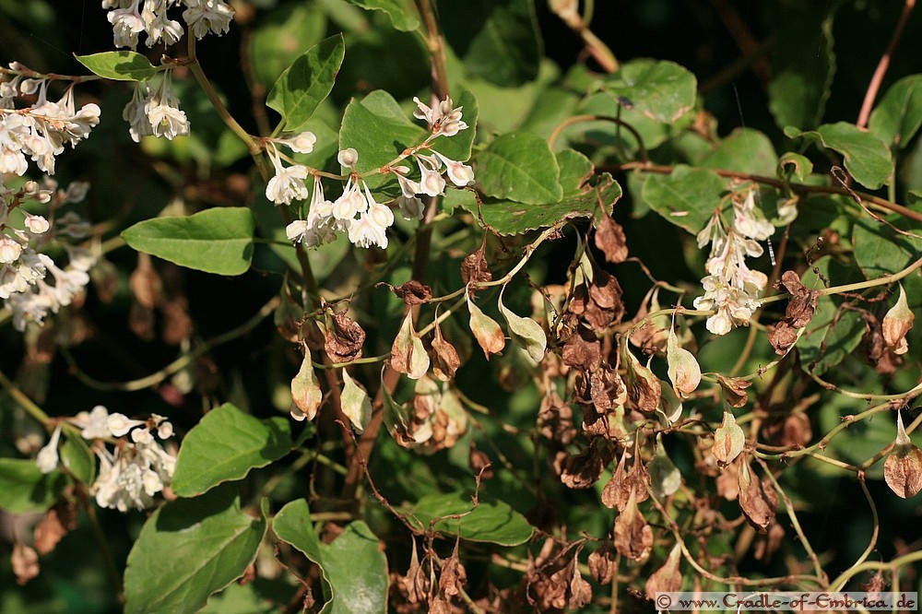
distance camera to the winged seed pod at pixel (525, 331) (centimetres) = 14.5
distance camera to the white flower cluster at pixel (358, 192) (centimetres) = 13.8
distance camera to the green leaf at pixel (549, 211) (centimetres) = 14.7
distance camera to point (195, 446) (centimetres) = 16.2
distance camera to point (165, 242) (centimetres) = 15.4
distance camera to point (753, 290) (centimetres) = 14.9
